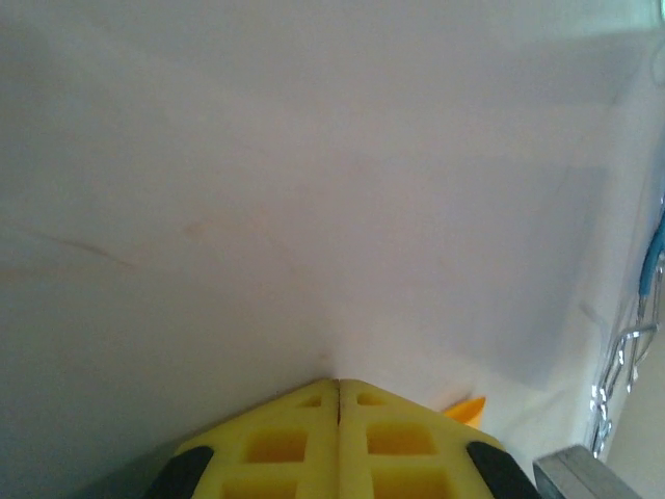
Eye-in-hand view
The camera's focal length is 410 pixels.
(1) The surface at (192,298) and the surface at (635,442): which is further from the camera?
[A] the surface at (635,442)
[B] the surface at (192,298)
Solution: [A]
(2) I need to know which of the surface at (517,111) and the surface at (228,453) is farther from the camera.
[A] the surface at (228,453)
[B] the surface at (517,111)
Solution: [B]
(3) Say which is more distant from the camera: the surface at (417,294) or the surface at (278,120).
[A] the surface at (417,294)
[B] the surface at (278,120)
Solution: [A]
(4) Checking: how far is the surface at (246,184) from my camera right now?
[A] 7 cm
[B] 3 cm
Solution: [A]
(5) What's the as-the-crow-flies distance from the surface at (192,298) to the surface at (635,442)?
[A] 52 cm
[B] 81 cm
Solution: [B]
